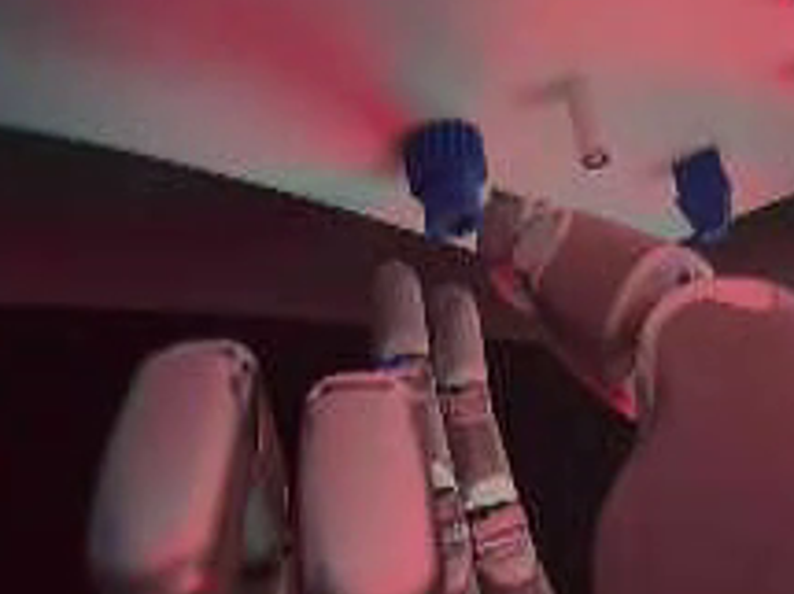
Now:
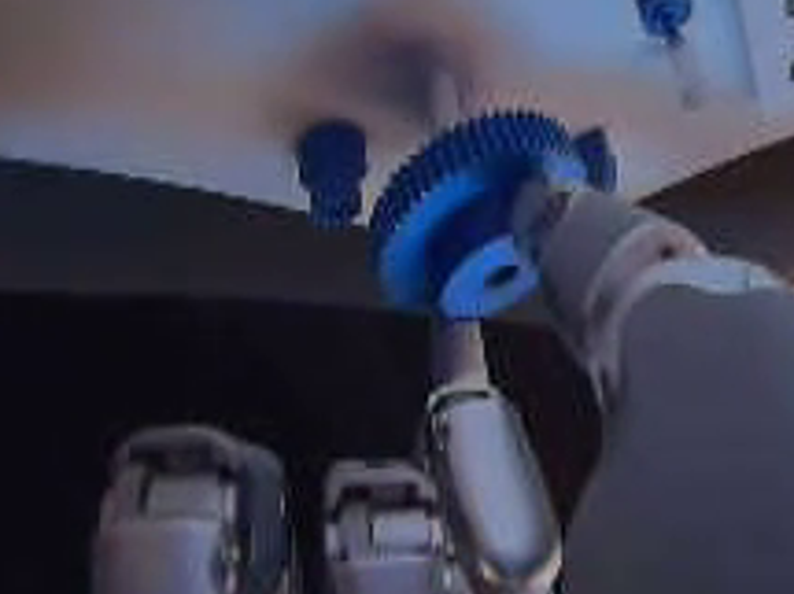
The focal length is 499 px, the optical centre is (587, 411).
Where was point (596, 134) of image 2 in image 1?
[711, 153]
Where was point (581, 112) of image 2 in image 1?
[701, 131]
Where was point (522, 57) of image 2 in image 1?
[672, 68]
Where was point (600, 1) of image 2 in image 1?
[767, 17]
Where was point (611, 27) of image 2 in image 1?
[766, 45]
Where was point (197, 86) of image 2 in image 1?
[300, 64]
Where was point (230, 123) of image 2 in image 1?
[330, 117]
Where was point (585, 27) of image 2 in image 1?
[743, 43]
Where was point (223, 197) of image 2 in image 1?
[297, 210]
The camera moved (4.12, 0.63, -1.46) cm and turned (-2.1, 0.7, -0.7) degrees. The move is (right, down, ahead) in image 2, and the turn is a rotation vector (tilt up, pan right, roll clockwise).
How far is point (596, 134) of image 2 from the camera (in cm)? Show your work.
Match in image 1: (711, 153)
Lens distortion: too large to triangulate
Depth by eye ≈ 18.2 cm
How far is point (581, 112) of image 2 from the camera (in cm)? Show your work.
Match in image 1: (701, 131)
Lens distortion: too large to triangulate
Depth by eye ≈ 16.8 cm
